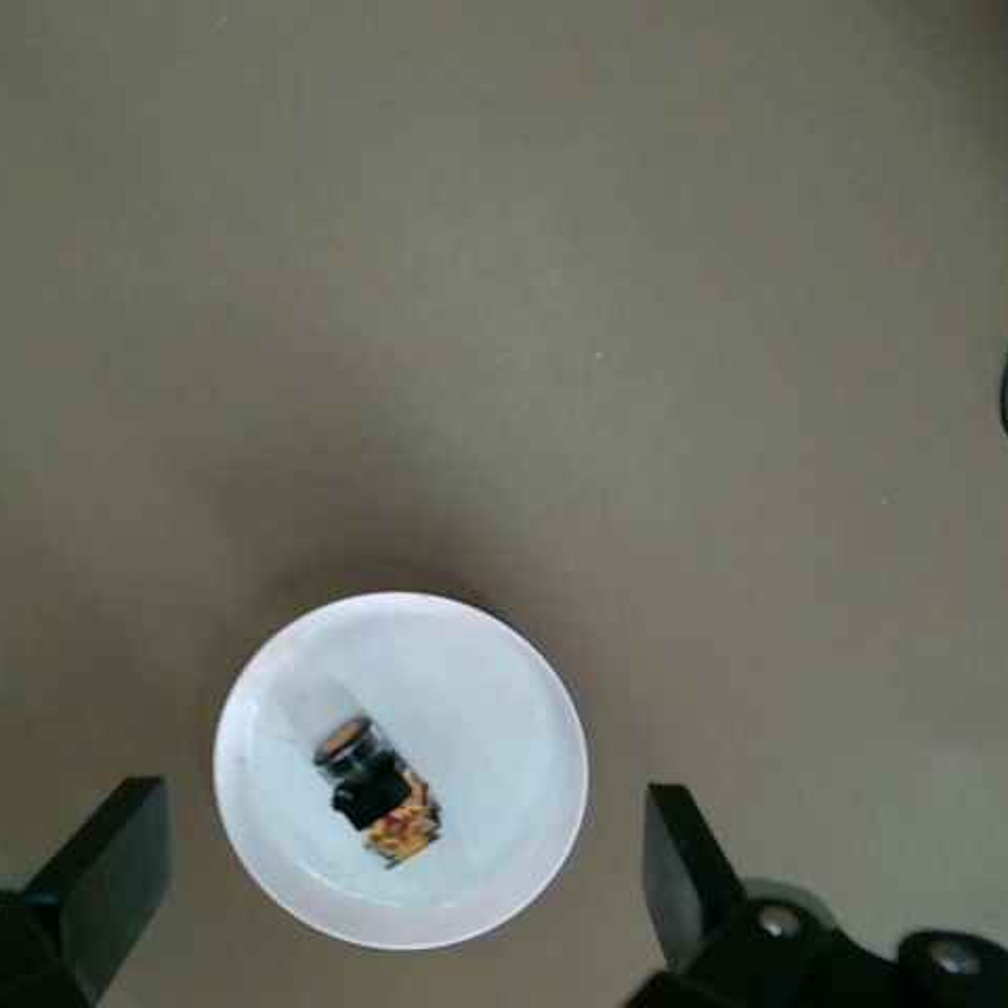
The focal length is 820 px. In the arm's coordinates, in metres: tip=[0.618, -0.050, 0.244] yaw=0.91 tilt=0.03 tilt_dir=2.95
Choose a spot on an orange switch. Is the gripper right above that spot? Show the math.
Orange switch: pixel (374, 790)
Spot straight below the gripper: (448, 582)
Error right in the image ≈ -0.037 m
Error up in the image ≈ -0.096 m
Image right, in the arm's axes = (cos(yaw), sin(yaw)) = (cos(0.91), sin(0.91)) = (0.614, 0.790)
Image up, in the arm's axes = (-sin(yaw), cos(yaw)) = (-0.790, 0.614)
Move = error right * image right + error up * image up = -0.037 * (0.614, 0.790) + (-0.096) * (-0.790, 0.614) = (0.053, -0.088) m
Goal = tip + move = (0.618, -0.050) + (0.053, -0.088) = (0.671, -0.138) m
Length of the move = sqrt(0.053^2 + (-0.088)^2) = 0.103 m
Lined up (within 0.02 m)? 0.103 >= 0.02, so no
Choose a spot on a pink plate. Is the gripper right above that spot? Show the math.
Pink plate: pixel (484, 704)
Spot straight below the gripper: (448, 582)
Error right in the image ≈ 0.017 m
Error up in the image ≈ -0.063 m
Image right, in the arm's axes = (cos(yaw), sin(yaw)) = (cos(0.91), sin(0.91)) = (0.614, 0.790)
Image up, in the arm's axes = (-sin(yaw), cos(yaw)) = (-0.790, 0.614)
Move = error right * image right + error up * image up = 0.017 * (0.614, 0.790) + (-0.063) * (-0.790, 0.614) = (0.060, -0.025) m
Goal = tip + move = (0.618, -0.050) + (0.060, -0.025) = (0.678, -0.075) m
Length of the move = sqrt(0.060^2 + (-0.025)^2) = 0.065 m
Lined up (within 0.02 m)? 0.065 >= 0.02, so no
